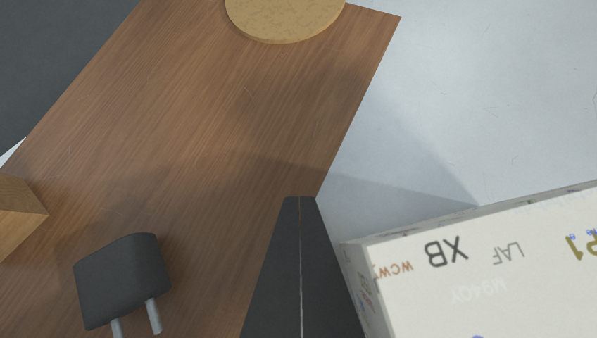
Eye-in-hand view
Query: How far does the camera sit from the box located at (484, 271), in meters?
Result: ~0.048 meters
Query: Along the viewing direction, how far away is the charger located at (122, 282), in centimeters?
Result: ~11.3 centimeters
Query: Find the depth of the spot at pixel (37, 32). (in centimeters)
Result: ~137.4 centimeters
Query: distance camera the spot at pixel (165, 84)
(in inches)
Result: ~6.9 inches
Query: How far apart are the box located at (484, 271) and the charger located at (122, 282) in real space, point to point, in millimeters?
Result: ~142 millimeters
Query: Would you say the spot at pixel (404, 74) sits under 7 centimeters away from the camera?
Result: No
